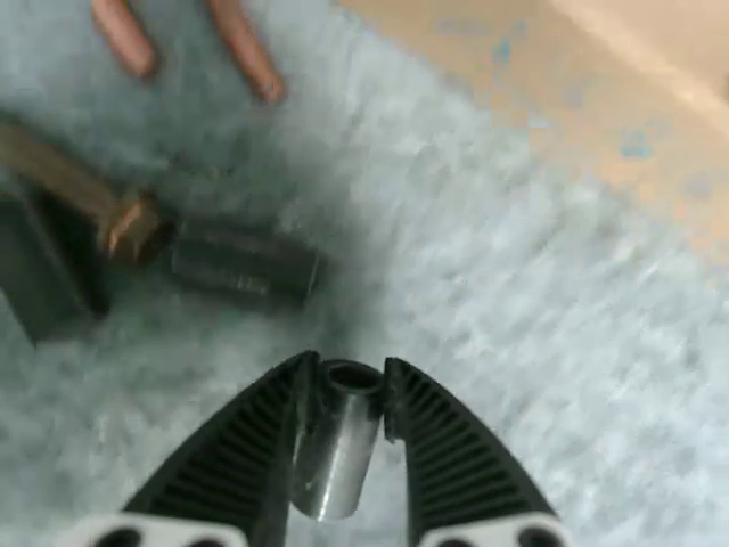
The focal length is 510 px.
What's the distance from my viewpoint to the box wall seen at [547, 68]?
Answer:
130 mm
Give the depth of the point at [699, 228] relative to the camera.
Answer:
161 mm
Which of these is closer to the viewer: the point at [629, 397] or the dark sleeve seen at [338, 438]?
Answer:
the dark sleeve seen at [338, 438]
